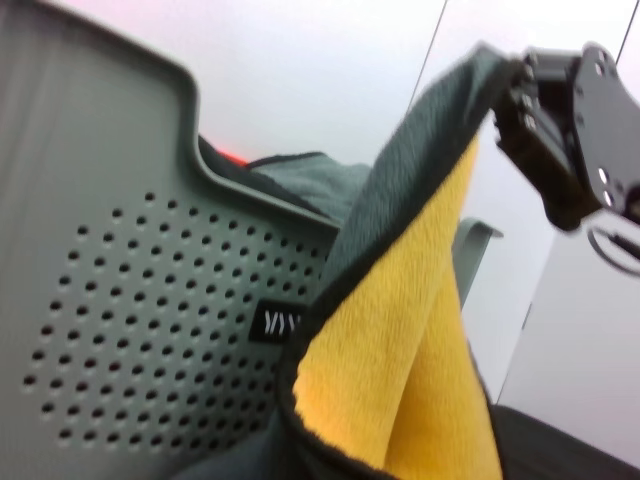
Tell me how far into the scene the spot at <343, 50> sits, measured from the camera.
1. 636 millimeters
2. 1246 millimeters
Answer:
1. 636 millimeters
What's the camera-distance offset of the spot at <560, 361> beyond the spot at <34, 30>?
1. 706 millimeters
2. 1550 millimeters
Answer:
1. 706 millimeters
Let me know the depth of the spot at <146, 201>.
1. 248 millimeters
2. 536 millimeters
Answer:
1. 248 millimeters
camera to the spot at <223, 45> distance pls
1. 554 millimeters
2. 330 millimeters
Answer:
1. 554 millimeters
